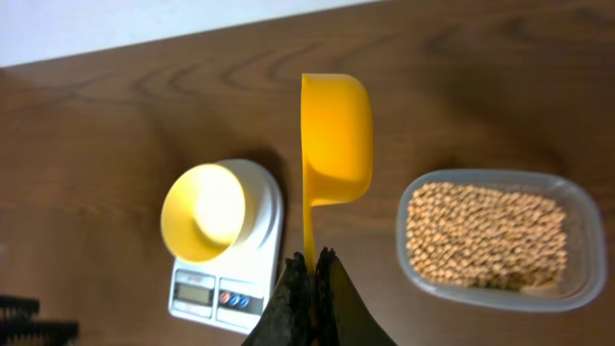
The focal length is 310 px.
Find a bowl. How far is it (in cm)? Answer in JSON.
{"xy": [579, 286], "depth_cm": 25.0}
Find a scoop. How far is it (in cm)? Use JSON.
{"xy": [336, 113], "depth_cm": 10.9}
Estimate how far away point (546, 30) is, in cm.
38.0
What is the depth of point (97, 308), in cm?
49.1
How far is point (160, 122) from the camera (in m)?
0.554
